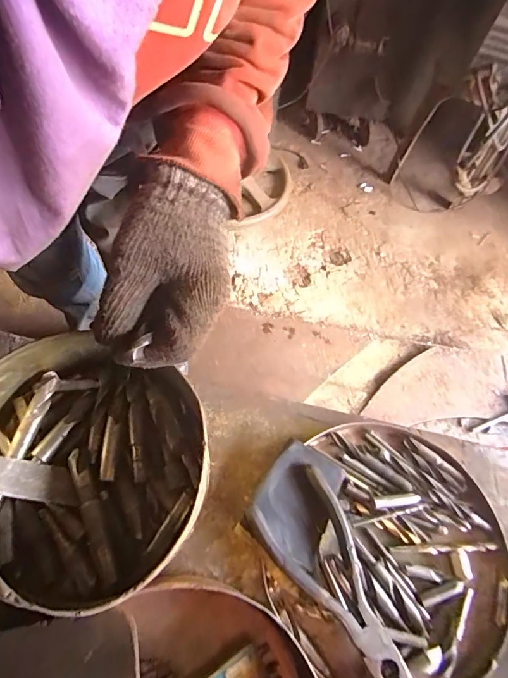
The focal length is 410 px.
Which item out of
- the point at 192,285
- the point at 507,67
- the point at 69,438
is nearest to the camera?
the point at 192,285

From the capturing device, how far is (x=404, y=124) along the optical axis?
1386 mm

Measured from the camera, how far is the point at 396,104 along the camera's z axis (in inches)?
54.25

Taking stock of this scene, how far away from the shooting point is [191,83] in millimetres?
273

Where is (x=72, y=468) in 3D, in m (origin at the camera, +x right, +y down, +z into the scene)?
(-0.147, 0.104, 0.328)

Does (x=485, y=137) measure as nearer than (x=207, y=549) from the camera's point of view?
No

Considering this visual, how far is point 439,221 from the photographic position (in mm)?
1479

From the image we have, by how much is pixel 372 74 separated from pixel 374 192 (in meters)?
0.370

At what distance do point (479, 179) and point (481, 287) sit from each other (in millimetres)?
360

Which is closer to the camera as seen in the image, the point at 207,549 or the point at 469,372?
the point at 207,549

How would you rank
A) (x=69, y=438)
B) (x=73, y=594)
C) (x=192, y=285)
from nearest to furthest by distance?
(x=192, y=285)
(x=73, y=594)
(x=69, y=438)

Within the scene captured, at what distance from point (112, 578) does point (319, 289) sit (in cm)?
114.2

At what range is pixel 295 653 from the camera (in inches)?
12.26

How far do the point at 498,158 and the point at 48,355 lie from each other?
150.7cm

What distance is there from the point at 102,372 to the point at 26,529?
134 millimetres

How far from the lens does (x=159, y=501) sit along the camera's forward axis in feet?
1.117

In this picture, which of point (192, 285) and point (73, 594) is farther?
point (73, 594)

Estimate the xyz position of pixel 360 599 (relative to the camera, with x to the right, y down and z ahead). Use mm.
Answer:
(80, 197, 317)

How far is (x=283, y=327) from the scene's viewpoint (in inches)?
48.90

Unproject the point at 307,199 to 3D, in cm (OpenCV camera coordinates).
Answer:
(19.0, -50.6, 149.9)

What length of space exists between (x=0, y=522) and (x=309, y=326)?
3.391 ft

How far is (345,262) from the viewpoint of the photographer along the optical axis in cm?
139.9

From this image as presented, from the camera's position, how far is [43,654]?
25.7 cm
